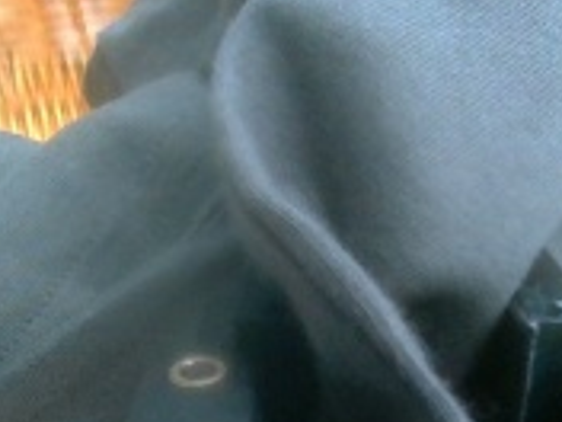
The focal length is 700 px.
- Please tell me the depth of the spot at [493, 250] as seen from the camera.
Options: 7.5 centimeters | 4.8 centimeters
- 7.5 centimeters
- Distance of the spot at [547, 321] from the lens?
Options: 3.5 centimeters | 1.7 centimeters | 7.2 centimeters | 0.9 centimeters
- 7.2 centimeters
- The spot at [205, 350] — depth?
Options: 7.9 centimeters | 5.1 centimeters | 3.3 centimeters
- 7.9 centimeters
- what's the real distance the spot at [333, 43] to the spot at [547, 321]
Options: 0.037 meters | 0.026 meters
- 0.037 meters
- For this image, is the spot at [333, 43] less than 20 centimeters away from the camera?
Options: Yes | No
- Yes
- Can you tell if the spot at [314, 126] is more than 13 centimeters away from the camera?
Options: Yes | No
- No
